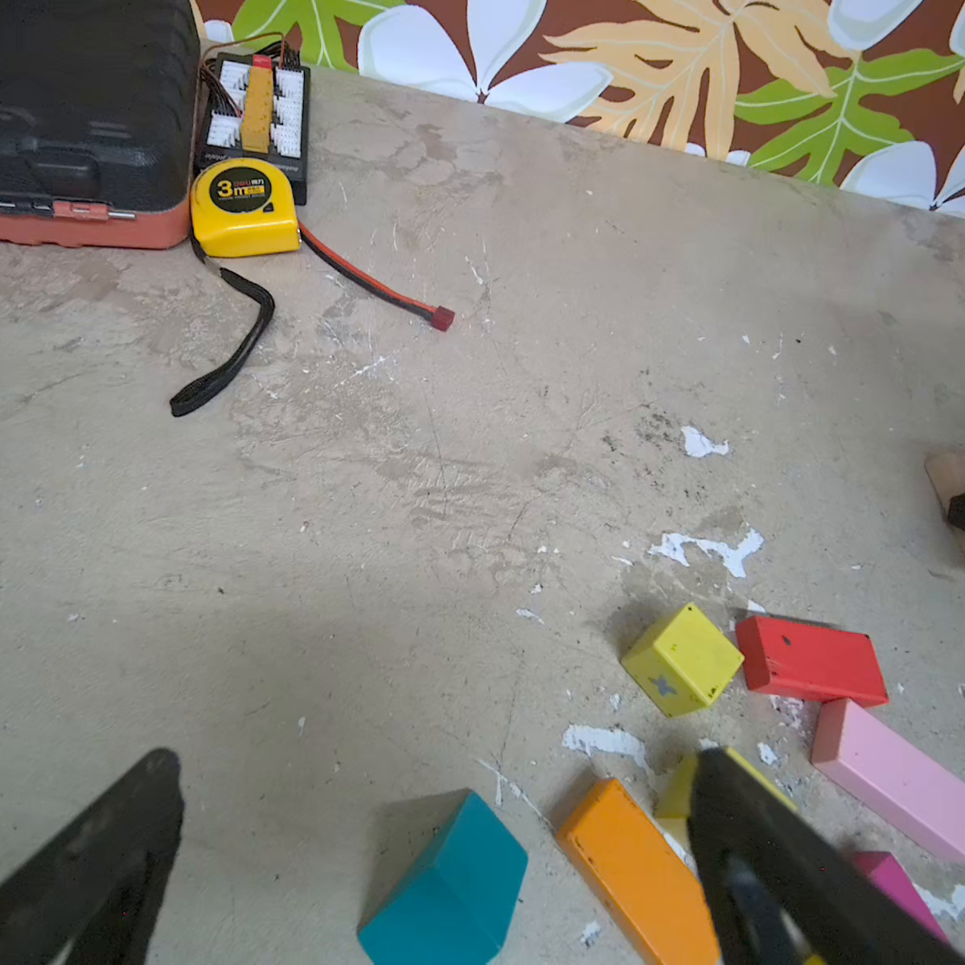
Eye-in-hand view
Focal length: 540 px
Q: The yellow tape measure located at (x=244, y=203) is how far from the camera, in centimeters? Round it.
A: Around 31 cm.
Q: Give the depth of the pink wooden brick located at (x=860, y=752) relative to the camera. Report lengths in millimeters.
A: 229 mm from the camera.
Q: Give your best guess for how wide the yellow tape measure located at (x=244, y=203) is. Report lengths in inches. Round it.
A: Maybe 2 in.
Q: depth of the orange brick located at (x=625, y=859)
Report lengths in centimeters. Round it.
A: It's 19 cm away.
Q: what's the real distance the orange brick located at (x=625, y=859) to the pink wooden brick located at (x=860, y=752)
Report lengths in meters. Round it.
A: The distance is about 0.12 m.
